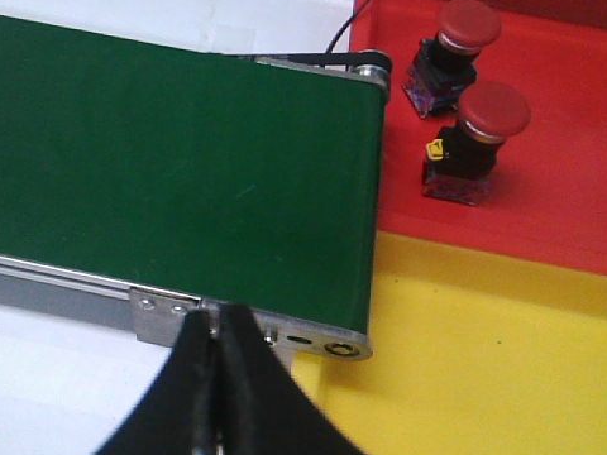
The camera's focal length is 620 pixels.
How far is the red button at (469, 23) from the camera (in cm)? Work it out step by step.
Physical size ≈ 3.6 cm
Endpoints: (439, 23), (500, 23)
Size in the image = 500 − 439 = 61 px
Depth = focal length × physical size ÷ size in the image = 620 × 3.6 ÷ 61 = 36.6 cm
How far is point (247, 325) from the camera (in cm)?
10.4
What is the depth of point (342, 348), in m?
0.287
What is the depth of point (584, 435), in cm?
32.6
